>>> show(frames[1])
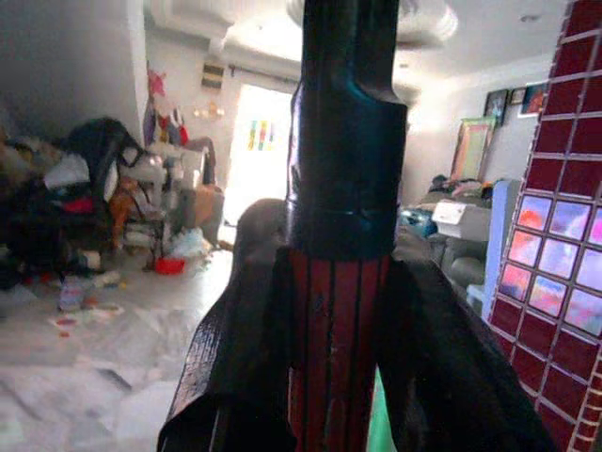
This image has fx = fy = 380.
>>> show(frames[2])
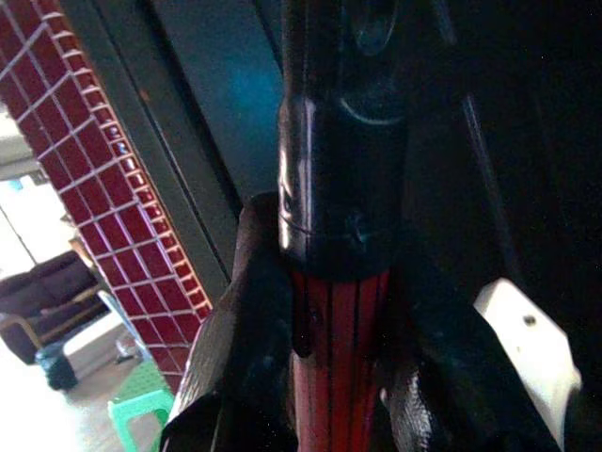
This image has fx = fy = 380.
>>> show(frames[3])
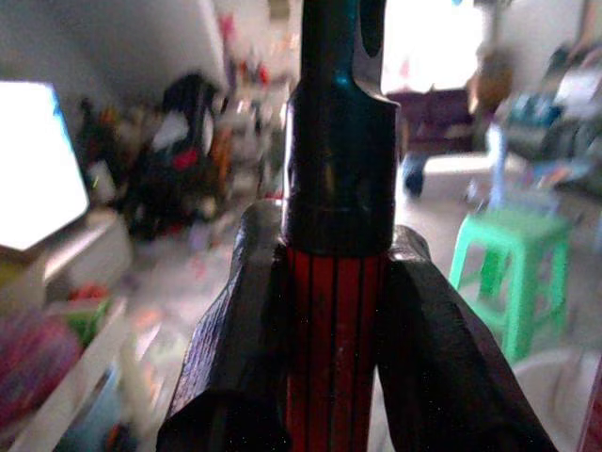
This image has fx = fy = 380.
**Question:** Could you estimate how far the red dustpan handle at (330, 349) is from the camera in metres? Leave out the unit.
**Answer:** 0.079

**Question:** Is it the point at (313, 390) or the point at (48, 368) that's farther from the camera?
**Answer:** point at (48, 368)

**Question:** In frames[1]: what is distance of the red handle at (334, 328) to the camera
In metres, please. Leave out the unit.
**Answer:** 0.077

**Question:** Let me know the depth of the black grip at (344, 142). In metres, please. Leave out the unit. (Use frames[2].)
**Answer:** 0.059

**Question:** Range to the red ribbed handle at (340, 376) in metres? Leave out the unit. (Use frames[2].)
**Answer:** 0.080

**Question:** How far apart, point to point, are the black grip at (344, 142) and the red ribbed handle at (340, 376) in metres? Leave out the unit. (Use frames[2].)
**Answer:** 0.049

